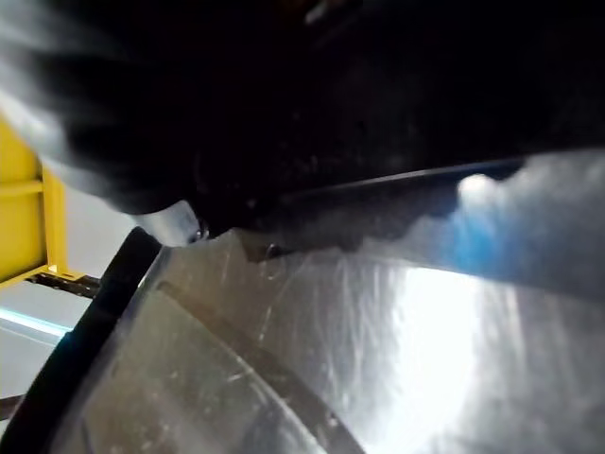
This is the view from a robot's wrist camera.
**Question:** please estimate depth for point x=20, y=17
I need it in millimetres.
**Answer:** 65 mm

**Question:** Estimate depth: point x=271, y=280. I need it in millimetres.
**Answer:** 85 mm

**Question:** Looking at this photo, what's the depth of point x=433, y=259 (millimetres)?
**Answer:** 59 mm

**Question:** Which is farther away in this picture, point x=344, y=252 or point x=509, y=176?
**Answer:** point x=344, y=252

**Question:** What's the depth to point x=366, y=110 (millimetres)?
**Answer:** 69 mm

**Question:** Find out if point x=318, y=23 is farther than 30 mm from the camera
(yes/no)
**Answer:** yes

